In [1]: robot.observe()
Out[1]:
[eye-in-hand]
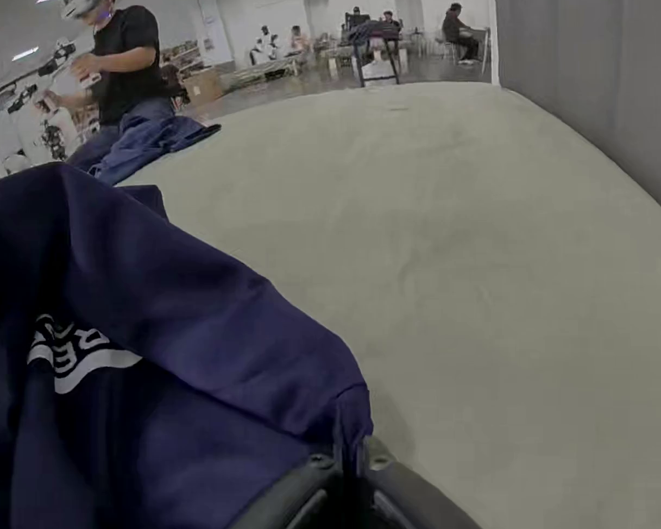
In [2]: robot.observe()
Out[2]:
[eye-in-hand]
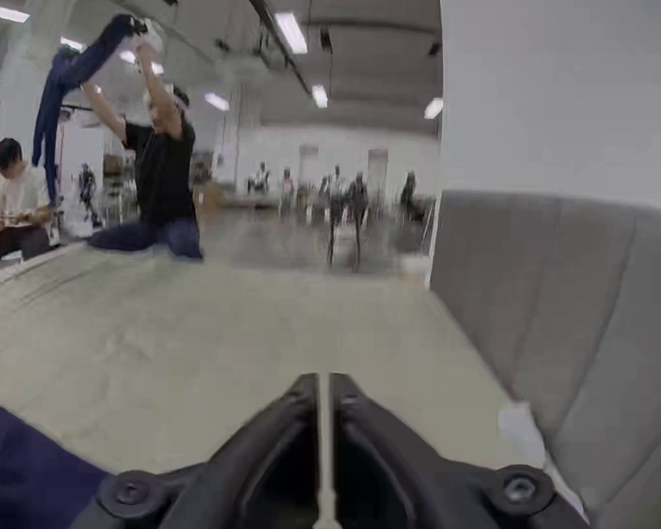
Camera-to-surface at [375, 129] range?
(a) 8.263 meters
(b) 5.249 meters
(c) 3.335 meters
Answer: (a) 8.263 meters
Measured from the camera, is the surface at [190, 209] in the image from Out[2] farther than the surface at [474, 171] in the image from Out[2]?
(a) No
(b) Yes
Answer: (b) Yes
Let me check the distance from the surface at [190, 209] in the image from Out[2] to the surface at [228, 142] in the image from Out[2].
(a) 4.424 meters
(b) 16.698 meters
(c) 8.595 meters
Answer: (c) 8.595 meters
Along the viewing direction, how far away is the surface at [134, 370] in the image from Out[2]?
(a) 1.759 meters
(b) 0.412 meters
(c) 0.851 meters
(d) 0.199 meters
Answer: (b) 0.412 meters
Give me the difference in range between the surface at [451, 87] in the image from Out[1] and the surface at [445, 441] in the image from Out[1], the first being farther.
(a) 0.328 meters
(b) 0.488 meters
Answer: (b) 0.488 meters
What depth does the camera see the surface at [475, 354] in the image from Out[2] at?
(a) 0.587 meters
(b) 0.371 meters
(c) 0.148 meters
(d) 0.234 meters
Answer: (a) 0.587 meters
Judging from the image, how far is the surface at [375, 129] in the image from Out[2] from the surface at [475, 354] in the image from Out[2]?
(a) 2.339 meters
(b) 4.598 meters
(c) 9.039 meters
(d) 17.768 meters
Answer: (c) 9.039 meters
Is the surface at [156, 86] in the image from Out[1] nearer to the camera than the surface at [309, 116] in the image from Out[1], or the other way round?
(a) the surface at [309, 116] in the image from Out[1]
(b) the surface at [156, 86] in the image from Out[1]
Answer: (a) the surface at [309, 116] in the image from Out[1]
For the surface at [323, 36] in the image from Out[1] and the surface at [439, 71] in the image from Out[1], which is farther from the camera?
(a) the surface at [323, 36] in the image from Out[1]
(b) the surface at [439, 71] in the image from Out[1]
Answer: (a) the surface at [323, 36] in the image from Out[1]
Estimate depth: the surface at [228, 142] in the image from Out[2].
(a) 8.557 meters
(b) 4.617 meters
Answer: (a) 8.557 meters
